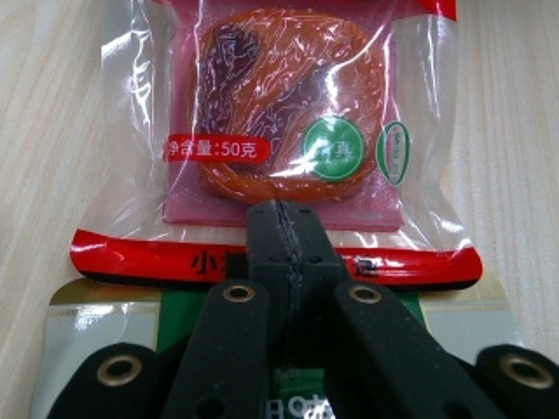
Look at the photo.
- Where along the depth axis is the red snack packet seen at 285,131, counting from the camera? Reply in plain English.
- 3.8 inches.
- Find the distance between the point at 231,39 and the camera. Reply in plain English.
- 3.8 inches from the camera.
- Of the point at 184,107 and the point at 465,95, which is a longer way from the camera? Reply in plain English.
- It's the point at 465,95.
- is the camera less than 4 inches away from the point at 545,175
- no
- which is nearer, the point at 322,295 or the point at 103,252
Reply in plain English.
- the point at 322,295
- How far would I have to move to get from the point at 42,355 to the red snack packet seen at 285,131 in a straight line? Reply in plain English.
- Approximately 3.3 inches.
